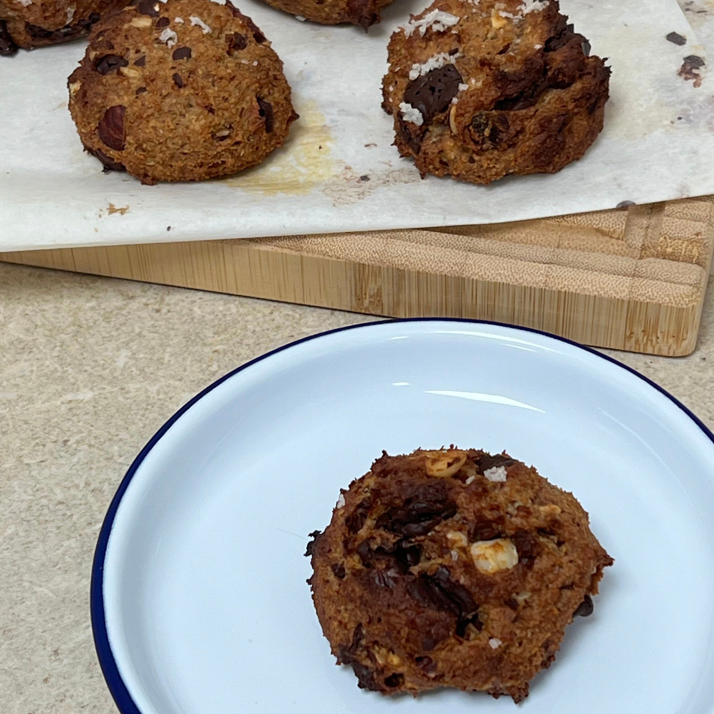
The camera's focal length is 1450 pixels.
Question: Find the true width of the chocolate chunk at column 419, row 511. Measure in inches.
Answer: About 0.4 in.

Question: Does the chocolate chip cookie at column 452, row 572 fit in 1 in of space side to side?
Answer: no

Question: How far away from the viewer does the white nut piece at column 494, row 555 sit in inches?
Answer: Somewhere near 13.5 in.

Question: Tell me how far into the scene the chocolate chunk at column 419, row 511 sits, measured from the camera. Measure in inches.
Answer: That's 13.8 in.

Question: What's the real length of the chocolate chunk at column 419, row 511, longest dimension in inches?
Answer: around 0.7 in

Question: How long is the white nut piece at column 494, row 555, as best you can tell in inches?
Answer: Looks like 0.4 in.

